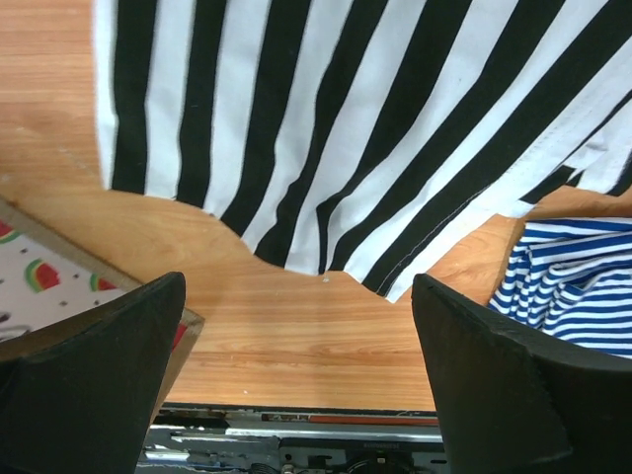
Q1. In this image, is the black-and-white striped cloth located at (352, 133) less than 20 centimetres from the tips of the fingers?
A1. Yes.

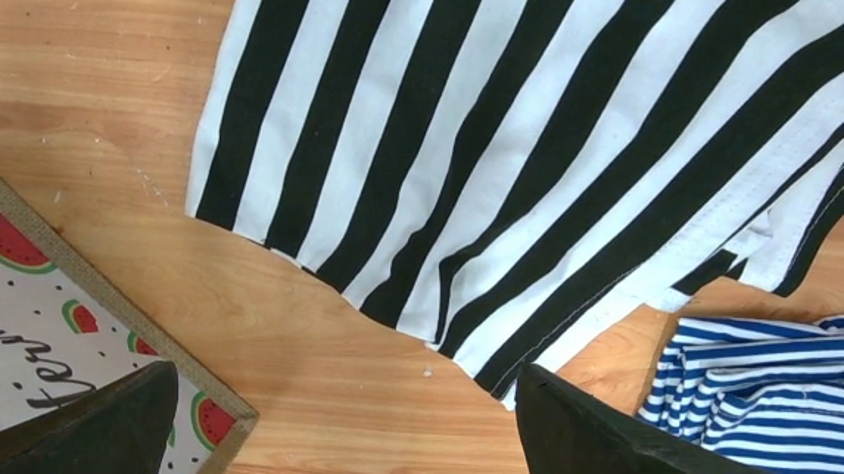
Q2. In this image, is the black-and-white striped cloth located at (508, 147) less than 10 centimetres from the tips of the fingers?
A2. No.

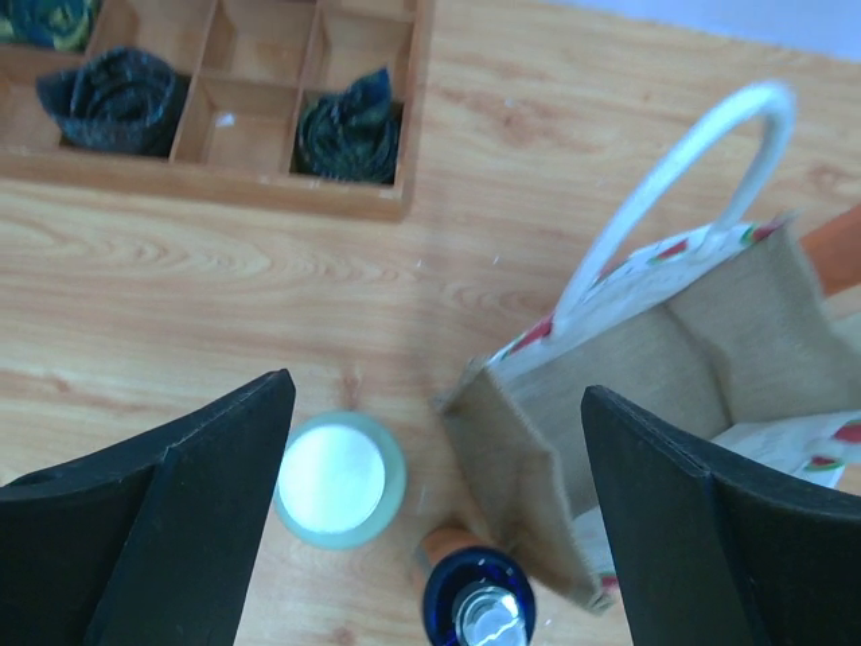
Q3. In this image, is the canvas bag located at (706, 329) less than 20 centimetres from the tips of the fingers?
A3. No.

